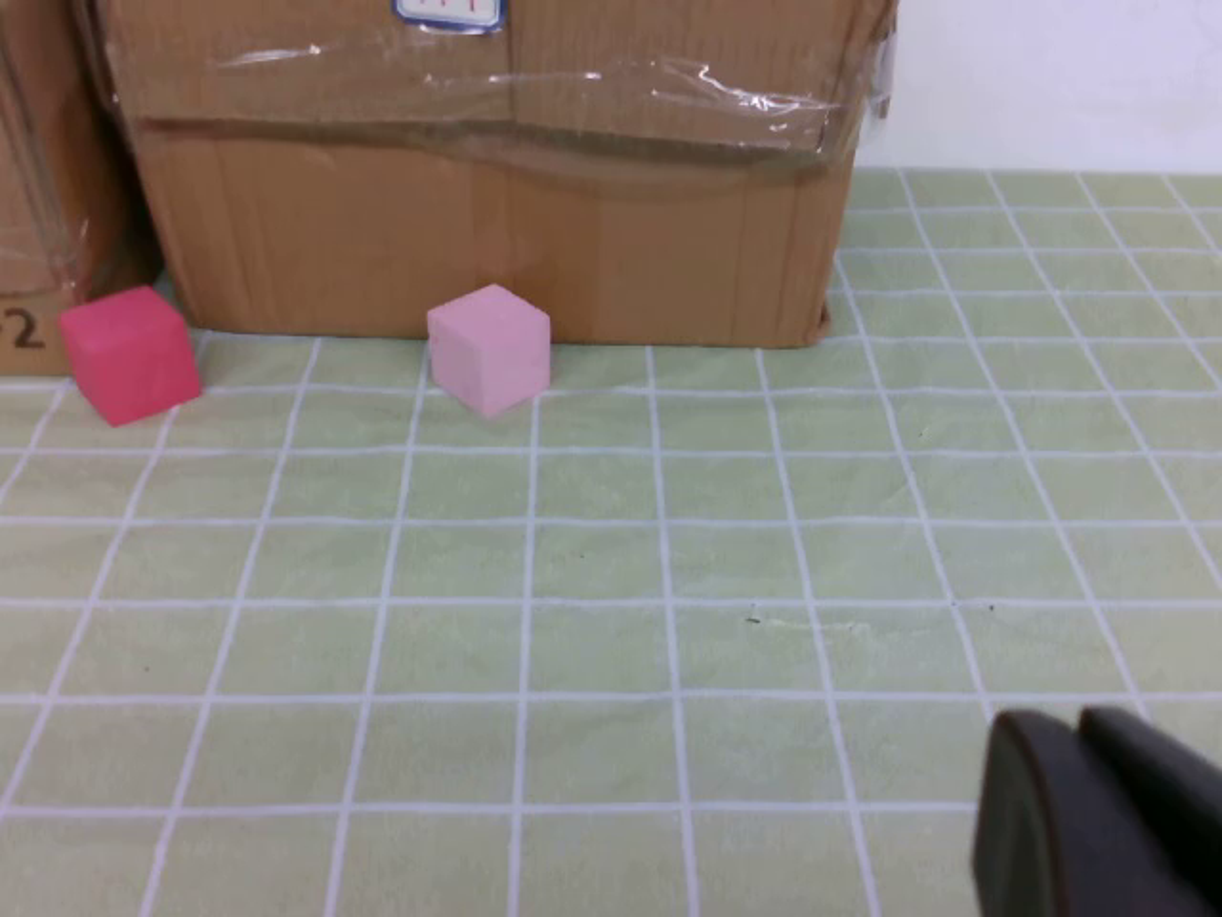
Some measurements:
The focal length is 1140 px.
In reality, the pink cube at pixel (489, 339) is 69 mm wide.
